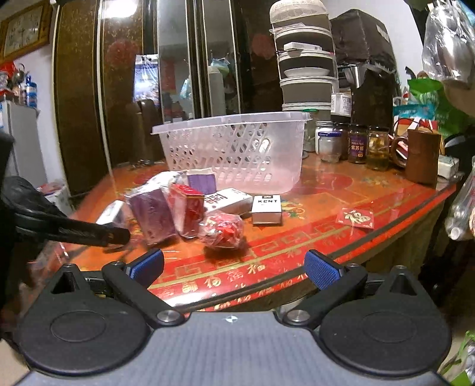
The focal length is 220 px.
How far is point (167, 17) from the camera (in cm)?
103.7
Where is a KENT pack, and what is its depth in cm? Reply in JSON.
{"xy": [265, 207], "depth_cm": 27.1}
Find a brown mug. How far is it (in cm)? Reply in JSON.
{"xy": [421, 157], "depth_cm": 32.8}
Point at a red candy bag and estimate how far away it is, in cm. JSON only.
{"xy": [222, 228], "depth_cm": 20.5}
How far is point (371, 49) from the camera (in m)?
0.81
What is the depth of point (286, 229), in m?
0.26
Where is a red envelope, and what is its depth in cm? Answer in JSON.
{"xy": [354, 218], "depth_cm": 26.0}
